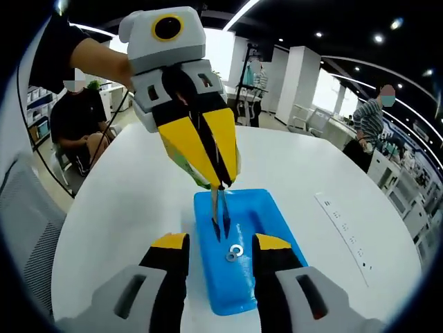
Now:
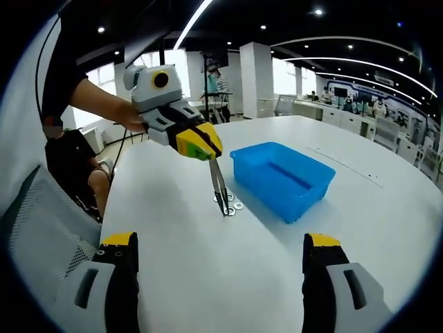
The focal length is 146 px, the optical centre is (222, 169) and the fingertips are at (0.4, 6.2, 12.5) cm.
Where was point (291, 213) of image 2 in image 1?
[226, 308]
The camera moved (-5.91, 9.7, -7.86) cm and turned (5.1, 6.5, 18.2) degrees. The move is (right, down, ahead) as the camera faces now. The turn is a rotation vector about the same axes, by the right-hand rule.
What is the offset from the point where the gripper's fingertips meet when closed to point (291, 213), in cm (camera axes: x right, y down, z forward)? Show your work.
In image 1: (226, 308)
Lens distortion: too large to triangulate
Estimated depth ≈ 17.0 cm
Right of the camera ≈ 9.1 cm
Down from the camera ≈ 5.7 cm
From the fingertips = (right, down, depth) - fingertips = (9.1, 5.7, 17.0) - (0.4, 6.2, 12.5) = (8.7, -0.5, 4.5) cm
Between the fingers? no
